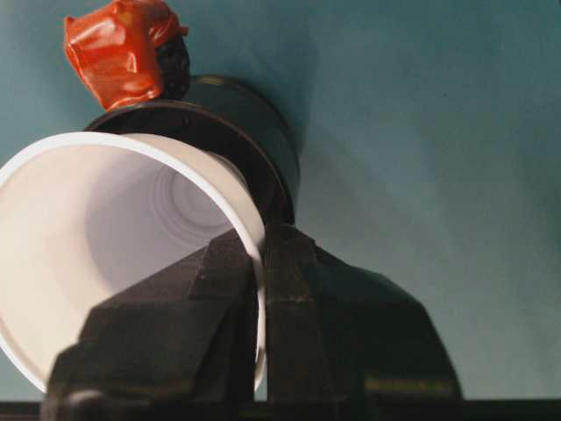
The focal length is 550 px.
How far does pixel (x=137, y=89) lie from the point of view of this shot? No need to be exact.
about 132 mm
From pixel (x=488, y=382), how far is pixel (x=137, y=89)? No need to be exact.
about 214 mm
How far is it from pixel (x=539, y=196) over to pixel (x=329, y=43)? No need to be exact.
about 105 mm
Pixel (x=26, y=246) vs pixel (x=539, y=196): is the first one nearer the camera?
yes
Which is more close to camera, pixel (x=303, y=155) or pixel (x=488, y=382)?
pixel (x=303, y=155)
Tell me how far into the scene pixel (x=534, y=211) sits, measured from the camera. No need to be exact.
about 225 mm
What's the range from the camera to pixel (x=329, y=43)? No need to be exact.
about 200 mm
